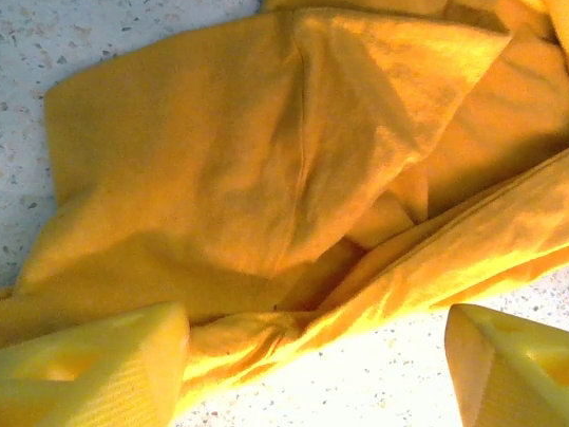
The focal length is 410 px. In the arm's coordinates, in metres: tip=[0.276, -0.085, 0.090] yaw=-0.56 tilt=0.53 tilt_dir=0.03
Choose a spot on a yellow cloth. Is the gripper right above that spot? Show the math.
Yellow cloth: pixel (414, 137)
Spot straight below the gripper: (239, 237)
Error right in the picture: about 0.069 m
Error up in the picture: about 0.034 m
Picture right, in the arm's axes = (cos(yaw), sin(yaw)) = (cos(-0.56), sin(-0.56)) = (0.847, -0.531)
Picture up, in the arm's axes = (-sin(yaw), cos(yaw)) = (0.531, 0.847)
Move = error right * picture right + error up * picture up = 0.069 * (0.847, -0.531) + 0.034 * (0.531, 0.847) = (0.076, -0.008) m
Goal = tip + move = (0.276, -0.085) + (0.076, -0.008) = (0.352, -0.093) m
Length of the move = sqrt(0.076^2 + (-0.008)^2) = 0.076 m
Lined up (within 0.02 m)? 0.076 >= 0.02, so no
